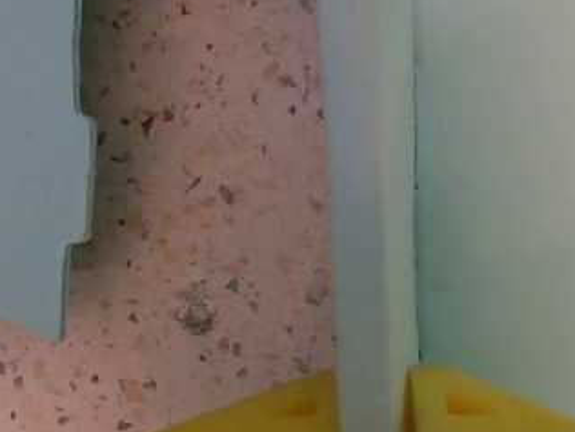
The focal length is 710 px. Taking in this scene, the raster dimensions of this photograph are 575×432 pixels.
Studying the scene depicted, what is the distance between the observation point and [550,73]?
0.331 ft

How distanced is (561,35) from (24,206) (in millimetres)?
89

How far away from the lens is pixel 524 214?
0.340ft

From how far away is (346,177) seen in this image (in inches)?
2.78

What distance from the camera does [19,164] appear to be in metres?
0.12

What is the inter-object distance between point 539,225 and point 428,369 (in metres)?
0.03

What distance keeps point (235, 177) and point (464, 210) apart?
38 mm

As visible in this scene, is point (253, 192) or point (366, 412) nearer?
point (366, 412)

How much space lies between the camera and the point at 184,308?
0.12m

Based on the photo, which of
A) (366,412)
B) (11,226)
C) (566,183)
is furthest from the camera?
(11,226)

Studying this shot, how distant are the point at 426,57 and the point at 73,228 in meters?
0.06

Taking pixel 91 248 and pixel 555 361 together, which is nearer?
pixel 555 361

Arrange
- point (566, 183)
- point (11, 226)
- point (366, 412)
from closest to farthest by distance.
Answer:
1. point (366, 412)
2. point (566, 183)
3. point (11, 226)

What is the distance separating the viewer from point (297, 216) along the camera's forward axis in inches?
4.58

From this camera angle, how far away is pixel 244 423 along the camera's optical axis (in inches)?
3.05

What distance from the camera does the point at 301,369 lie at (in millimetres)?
118

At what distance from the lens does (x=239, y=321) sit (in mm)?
121

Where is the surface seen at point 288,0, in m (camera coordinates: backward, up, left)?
(-0.114, 0.035, 0.000)

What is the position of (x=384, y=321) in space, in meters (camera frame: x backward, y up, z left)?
(-0.070, -0.010, -0.010)

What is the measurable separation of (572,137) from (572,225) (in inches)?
0.51

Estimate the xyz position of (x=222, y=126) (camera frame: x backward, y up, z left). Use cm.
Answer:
(-12.0, 1.5, 1.1)

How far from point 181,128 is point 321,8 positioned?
0.184 feet
